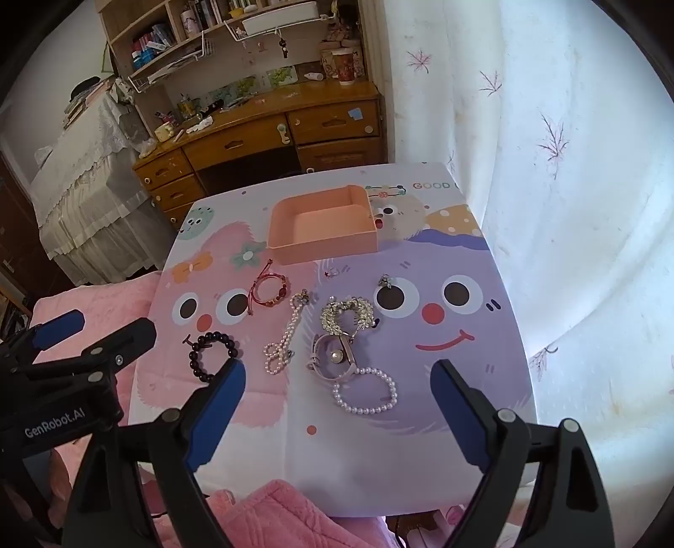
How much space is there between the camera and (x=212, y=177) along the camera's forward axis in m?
1.075

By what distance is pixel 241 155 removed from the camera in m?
0.924

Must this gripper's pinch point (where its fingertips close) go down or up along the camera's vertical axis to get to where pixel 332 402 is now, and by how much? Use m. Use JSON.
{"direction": "down", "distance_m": 0.106}

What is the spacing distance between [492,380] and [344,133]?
93.5 cm

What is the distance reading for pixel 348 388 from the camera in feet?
1.030

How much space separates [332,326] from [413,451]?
195 millimetres

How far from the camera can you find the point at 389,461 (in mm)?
257

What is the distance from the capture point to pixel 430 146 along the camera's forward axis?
0.554 meters

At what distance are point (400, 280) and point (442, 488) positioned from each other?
302 mm

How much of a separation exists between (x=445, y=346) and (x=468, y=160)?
13.16 inches

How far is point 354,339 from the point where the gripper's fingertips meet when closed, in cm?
22.1

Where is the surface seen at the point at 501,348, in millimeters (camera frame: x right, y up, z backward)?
(228, -82, -302)

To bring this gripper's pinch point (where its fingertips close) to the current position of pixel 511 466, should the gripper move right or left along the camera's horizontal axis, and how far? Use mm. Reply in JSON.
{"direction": "right", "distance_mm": 48}

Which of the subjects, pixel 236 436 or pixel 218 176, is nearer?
pixel 236 436

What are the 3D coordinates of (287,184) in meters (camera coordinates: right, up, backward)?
(-0.120, 0.250, -0.568)

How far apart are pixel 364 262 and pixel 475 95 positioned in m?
0.351

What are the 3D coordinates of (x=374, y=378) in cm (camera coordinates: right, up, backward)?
(4.7, -11.3, -31.6)

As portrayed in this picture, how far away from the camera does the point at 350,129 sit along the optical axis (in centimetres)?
84.1

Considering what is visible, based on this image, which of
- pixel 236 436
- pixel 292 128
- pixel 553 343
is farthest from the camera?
pixel 292 128

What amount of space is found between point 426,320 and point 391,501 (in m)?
0.249

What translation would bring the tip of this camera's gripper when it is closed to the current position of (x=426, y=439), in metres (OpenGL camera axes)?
(0.107, -0.145, -0.133)

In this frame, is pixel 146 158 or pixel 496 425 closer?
pixel 496 425

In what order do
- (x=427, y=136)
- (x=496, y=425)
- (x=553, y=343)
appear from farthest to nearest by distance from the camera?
(x=427, y=136) → (x=553, y=343) → (x=496, y=425)

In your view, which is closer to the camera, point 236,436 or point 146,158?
point 236,436

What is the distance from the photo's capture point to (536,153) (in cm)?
19.0

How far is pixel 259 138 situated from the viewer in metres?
0.861

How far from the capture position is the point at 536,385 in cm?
25.3
